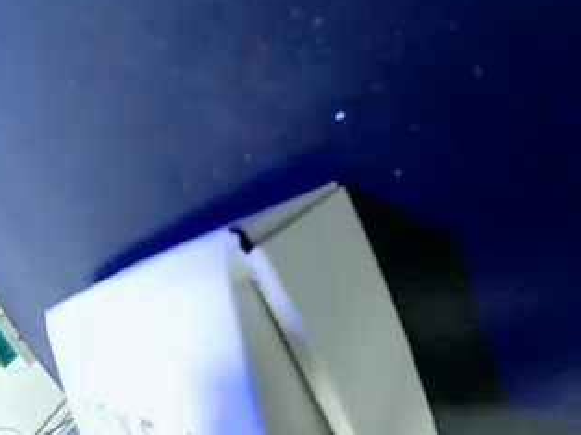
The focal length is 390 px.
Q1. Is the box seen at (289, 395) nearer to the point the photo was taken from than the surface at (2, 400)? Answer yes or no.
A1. yes

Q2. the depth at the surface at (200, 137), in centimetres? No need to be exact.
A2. 12 cm

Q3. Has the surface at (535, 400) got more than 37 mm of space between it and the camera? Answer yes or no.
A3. yes

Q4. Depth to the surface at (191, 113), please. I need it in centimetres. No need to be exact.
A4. 12 cm

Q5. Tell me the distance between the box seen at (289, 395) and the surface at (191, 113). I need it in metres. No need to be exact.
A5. 0.09 m

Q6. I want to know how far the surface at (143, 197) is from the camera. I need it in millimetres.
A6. 155 mm

